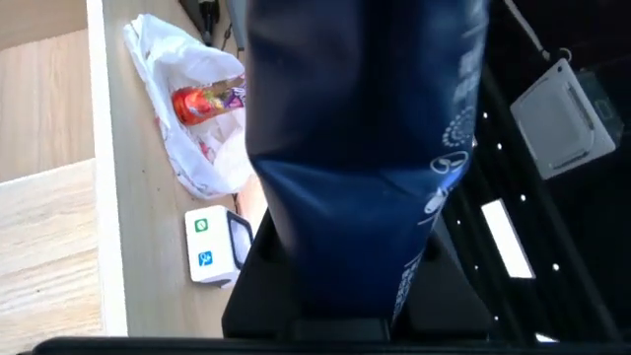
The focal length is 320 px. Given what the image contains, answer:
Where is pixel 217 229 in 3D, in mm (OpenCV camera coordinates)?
(-136, 70, 448)

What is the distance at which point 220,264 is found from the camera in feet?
1.415

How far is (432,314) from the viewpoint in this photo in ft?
0.225

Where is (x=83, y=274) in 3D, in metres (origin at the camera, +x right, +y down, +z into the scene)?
(-0.204, 0.084, 0.281)

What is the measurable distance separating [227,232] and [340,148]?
0.426 m

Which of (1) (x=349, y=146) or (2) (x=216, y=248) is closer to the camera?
(1) (x=349, y=146)

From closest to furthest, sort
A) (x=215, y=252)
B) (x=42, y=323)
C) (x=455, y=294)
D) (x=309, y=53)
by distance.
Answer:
(x=309, y=53) < (x=455, y=294) < (x=42, y=323) < (x=215, y=252)

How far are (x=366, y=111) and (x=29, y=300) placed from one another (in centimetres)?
36.1

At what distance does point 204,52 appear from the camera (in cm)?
57.7

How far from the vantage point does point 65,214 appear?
11.75 inches

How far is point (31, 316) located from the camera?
27.2cm

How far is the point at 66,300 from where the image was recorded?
0.901 feet

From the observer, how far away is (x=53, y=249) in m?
0.288

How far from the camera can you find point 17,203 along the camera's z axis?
30.5cm

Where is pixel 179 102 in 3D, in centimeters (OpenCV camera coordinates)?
(-22.9, -13.0, 54.4)

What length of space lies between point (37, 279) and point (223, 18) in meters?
0.766

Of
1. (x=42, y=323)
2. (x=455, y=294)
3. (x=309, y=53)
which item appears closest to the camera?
(x=309, y=53)

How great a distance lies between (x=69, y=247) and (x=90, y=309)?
6.1 centimetres

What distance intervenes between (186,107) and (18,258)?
32.9 cm

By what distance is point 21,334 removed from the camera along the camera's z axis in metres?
0.268

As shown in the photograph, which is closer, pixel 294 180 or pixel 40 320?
pixel 294 180

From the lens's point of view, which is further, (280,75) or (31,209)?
(31,209)

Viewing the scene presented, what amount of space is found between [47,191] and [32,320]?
115 millimetres
